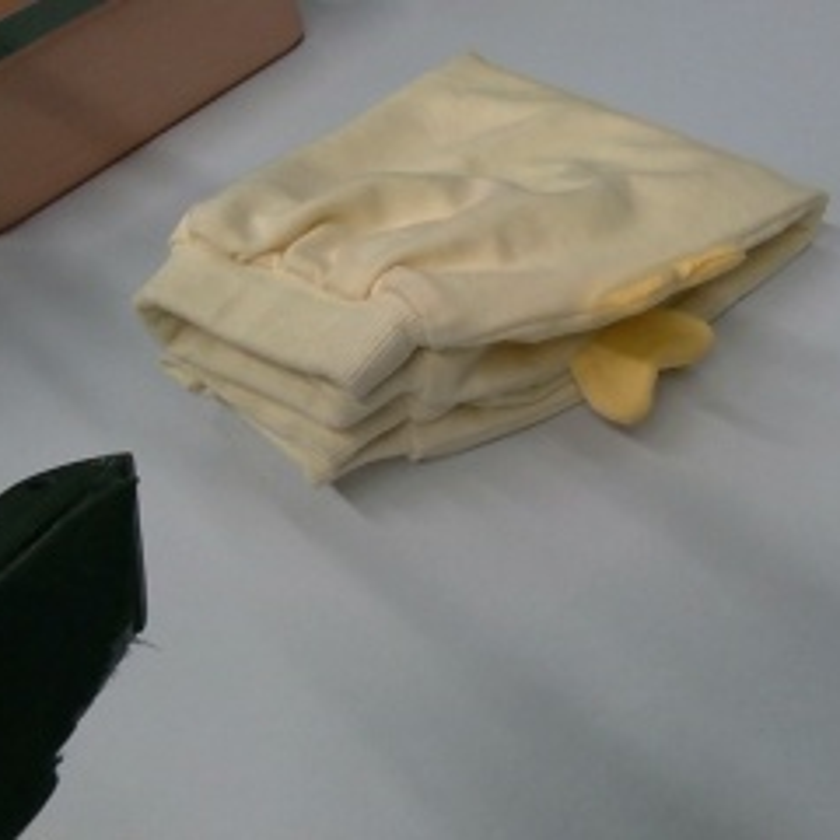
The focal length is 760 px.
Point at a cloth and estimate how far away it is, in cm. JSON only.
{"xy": [404, 292], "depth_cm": 20.1}
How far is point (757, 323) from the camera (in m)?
0.25
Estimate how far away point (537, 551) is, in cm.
21.7
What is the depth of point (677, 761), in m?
0.17
